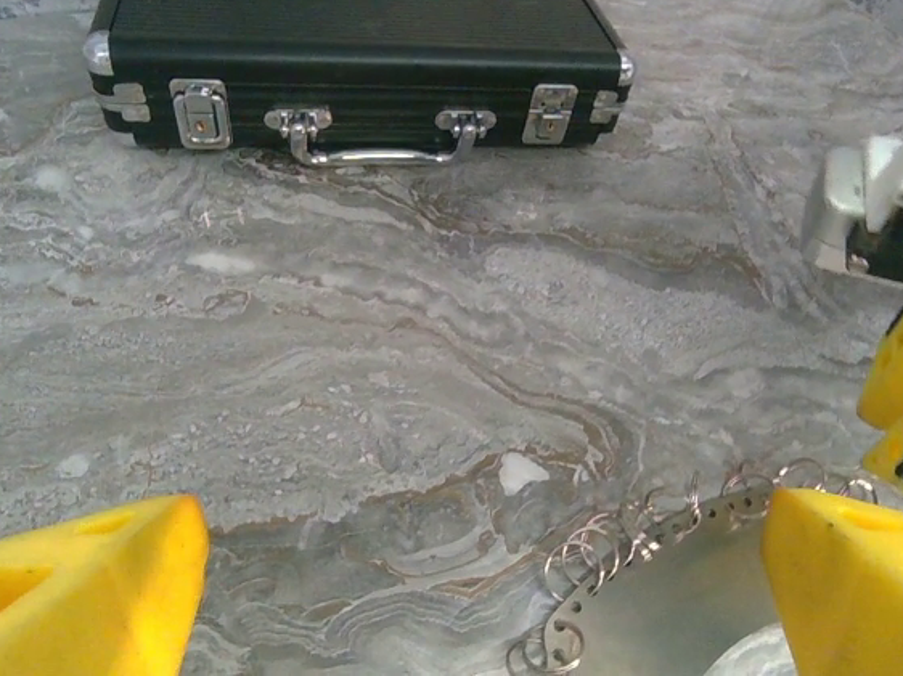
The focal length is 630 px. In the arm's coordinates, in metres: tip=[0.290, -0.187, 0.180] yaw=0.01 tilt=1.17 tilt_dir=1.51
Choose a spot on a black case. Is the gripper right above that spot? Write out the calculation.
Black case: at (354, 36)
Going straight down, the gripper lands: below the image
Offset right in the image ≈ -0.056 m
Offset up in the image ≈ 0.294 m
Image right, in the arm's axes = (cos(yaw), sin(yaw)) = (cos(0.01), sin(0.01)) = (1.000, 0.010)
Image up, in the arm's axes = (-sin(yaw), cos(yaw)) = (-0.010, 1.000)
Move = offset right × image right + offset up × image up = -0.056 × (1.000, 0.010) + 0.294 × (-0.010, 1.000) = (-0.059, 0.293) m
New position = tip + move = (0.290, -0.187) + (-0.059, 0.293) = (0.231, 0.106) m
Length of the move = √((-0.059)² + 0.293²) = 0.299 m
Lined up (within 0.02 m)? 0.299 ≥ 0.02, so no
